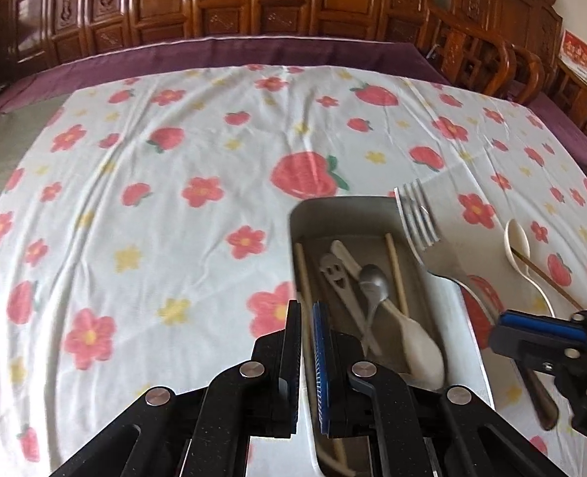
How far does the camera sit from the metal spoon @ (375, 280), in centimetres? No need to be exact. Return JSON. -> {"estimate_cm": 25}
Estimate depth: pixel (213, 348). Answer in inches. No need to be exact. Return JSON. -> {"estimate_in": 9}
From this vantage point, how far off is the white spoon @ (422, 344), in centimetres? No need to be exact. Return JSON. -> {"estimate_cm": 21}
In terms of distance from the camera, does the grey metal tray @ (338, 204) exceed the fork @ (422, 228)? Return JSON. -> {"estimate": true}
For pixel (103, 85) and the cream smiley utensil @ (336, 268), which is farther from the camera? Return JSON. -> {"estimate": "pixel (103, 85)"}
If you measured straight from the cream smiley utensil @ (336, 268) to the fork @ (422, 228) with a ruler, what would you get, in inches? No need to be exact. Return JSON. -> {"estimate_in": 4}
